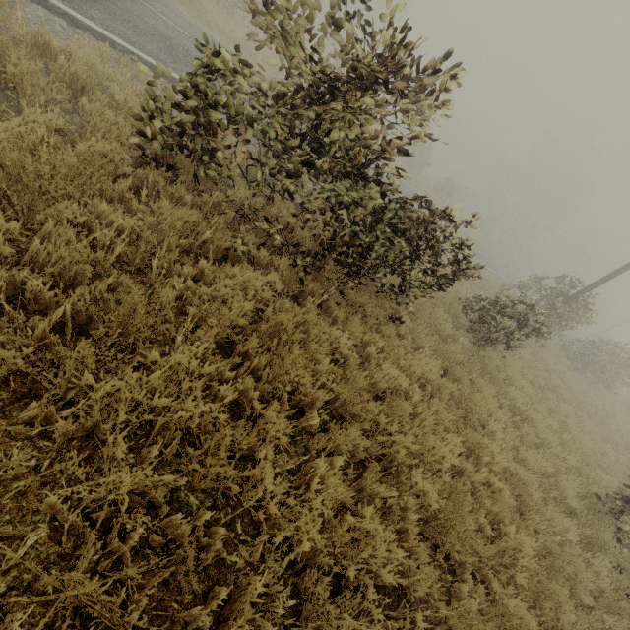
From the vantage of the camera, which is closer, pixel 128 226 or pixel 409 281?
pixel 128 226

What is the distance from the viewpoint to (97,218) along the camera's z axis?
135 inches

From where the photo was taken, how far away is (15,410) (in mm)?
2176

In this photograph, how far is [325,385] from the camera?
4.12 m

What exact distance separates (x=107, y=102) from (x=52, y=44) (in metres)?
0.82

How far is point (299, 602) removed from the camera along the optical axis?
2561 mm

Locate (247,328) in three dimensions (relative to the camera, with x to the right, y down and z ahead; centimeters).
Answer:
(-80, 16, 375)

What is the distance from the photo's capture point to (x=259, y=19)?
3.33m

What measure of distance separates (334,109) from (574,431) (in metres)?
11.3

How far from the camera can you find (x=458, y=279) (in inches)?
196

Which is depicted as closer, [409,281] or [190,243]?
[190,243]

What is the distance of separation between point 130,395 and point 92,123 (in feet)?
11.5

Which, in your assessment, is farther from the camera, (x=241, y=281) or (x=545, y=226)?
(x=545, y=226)

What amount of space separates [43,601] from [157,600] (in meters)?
0.62

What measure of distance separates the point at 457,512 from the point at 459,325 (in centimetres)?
671

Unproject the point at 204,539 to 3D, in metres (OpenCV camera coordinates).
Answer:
(-0.80, 1.63, 2.29)

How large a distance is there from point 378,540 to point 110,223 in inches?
162

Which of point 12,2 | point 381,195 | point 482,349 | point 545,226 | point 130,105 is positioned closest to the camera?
point 381,195

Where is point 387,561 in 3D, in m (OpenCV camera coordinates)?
(0.67, 2.27, 2.90)

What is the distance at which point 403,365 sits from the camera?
17.2 feet

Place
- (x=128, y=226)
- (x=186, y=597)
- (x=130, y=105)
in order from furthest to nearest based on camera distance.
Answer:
(x=130, y=105) → (x=128, y=226) → (x=186, y=597)
